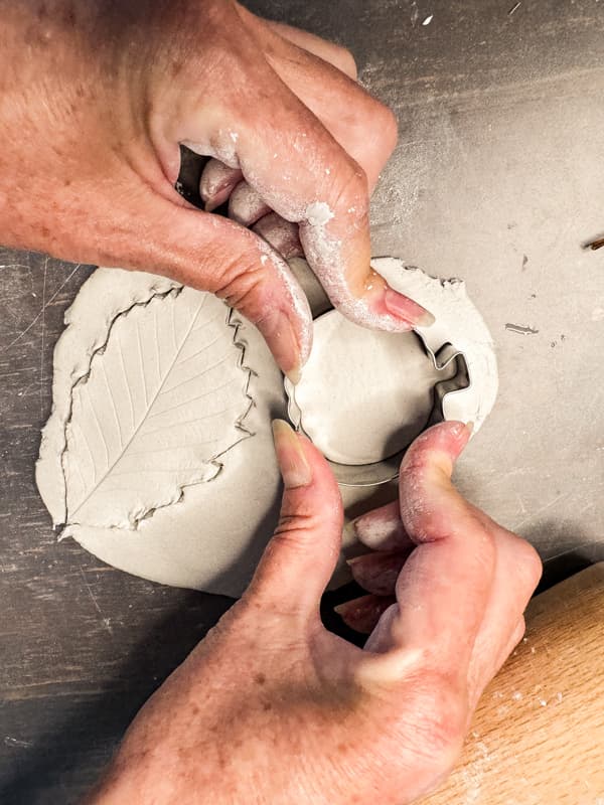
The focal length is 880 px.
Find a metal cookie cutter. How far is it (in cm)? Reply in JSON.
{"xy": [437, 415], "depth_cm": 31.6}
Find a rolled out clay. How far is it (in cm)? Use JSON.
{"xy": [242, 444], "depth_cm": 31.7}
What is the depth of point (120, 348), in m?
0.314
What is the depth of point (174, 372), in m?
0.312
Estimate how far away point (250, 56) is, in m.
0.250
